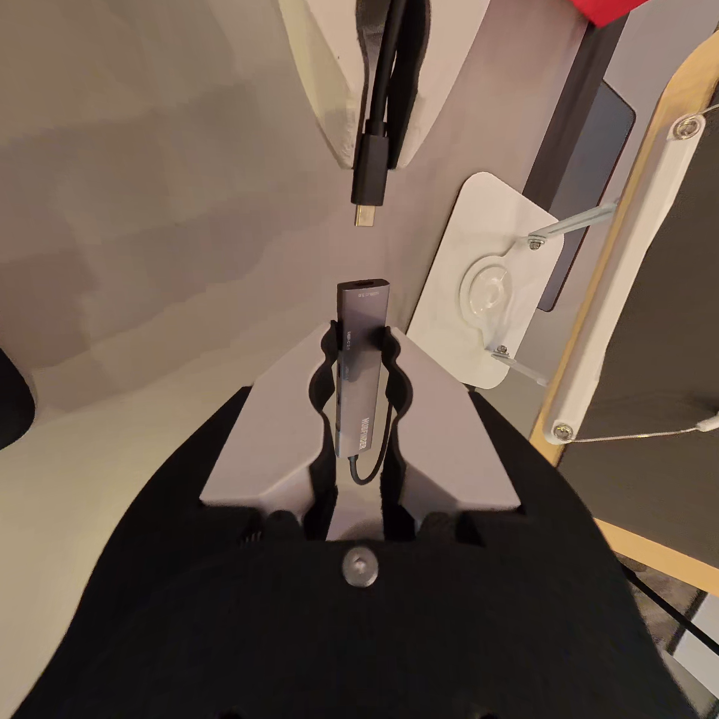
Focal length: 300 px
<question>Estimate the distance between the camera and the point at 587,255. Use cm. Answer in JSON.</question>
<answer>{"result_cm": 40.7}</answer>
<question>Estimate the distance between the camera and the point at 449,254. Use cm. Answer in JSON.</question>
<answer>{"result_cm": 33.7}</answer>
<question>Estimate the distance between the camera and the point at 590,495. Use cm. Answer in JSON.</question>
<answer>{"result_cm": 22.0}</answer>
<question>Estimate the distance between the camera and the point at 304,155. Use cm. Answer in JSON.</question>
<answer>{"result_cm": 27.0}</answer>
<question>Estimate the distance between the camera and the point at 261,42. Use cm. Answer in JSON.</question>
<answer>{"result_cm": 24.0}</answer>
